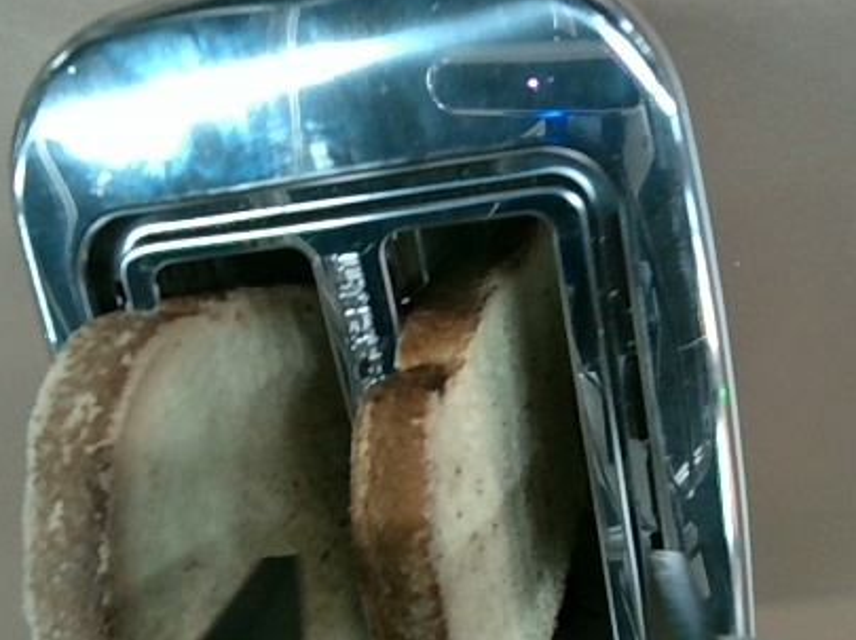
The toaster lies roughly 10.0 cm from the fingertips.
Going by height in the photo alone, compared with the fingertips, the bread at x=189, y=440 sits higher.
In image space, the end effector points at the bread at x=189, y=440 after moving up.
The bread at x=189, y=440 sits 15.9 cm from the camera.
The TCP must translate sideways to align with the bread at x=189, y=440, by 5.5 cm left.
